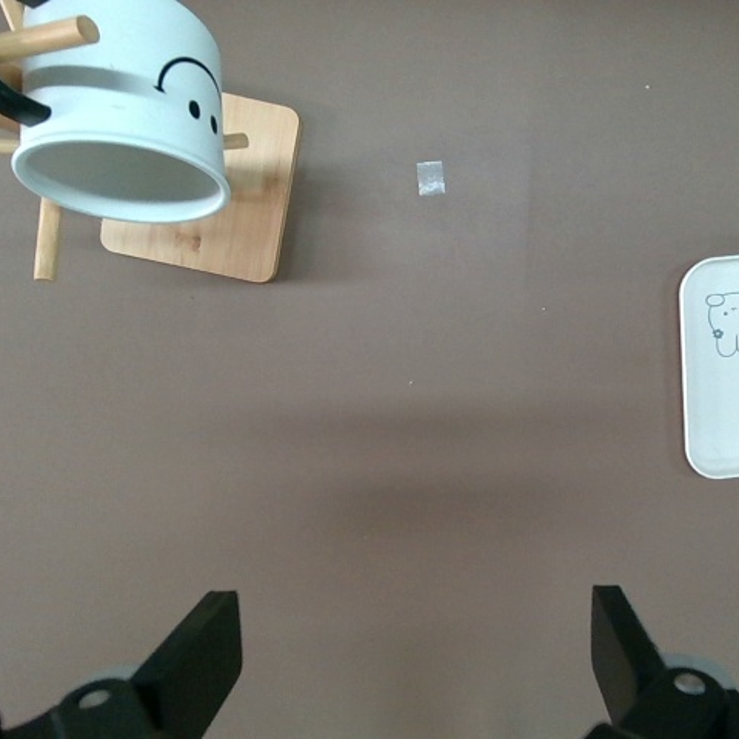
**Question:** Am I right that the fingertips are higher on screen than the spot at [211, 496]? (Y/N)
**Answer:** N.

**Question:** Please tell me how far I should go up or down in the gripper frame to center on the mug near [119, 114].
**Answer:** Move 6.6in up.

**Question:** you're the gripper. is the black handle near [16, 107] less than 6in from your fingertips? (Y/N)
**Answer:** N

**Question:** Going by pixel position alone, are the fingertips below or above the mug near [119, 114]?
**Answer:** In the photo, the fingertips are below the mug near [119, 114].

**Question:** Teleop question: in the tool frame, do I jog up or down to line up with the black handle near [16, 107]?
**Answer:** Move the gripper up.

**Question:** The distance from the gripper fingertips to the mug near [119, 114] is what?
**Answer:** The mug near [119, 114] is 9.5in away.

